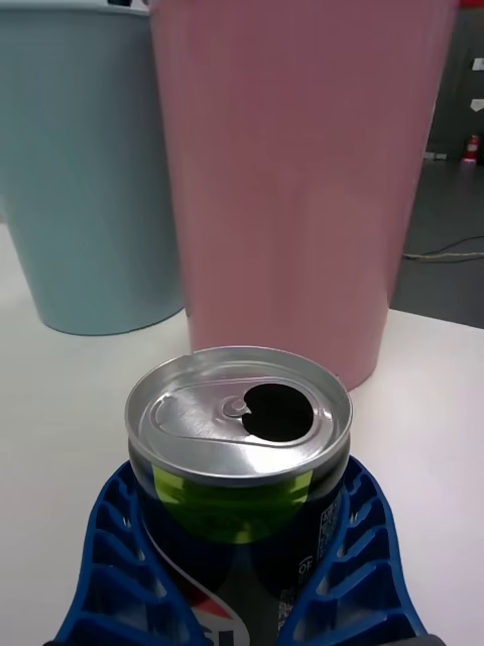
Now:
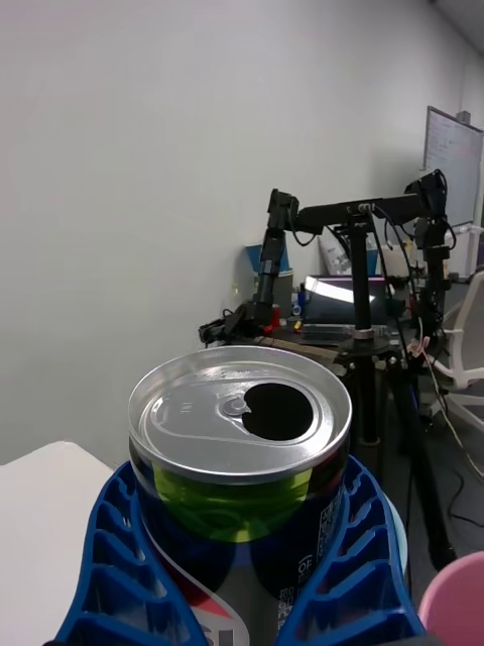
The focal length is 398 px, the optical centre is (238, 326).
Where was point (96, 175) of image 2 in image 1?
out of view
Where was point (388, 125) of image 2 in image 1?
out of view
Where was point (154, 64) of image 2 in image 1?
out of view
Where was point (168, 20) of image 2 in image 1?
out of view
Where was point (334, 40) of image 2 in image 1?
out of view
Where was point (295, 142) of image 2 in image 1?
out of view
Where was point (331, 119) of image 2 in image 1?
out of view
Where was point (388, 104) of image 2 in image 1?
out of view
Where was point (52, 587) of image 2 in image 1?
out of view
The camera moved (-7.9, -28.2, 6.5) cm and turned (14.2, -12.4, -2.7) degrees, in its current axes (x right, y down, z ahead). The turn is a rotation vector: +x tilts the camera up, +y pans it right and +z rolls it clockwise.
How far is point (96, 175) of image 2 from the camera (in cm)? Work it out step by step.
Match in image 1: out of view, so can't triangulate
Estimated depth: about 130.2 cm
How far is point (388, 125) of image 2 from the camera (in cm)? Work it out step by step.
Match in image 1: out of view, so can't triangulate
Estimated depth: about 286.3 cm
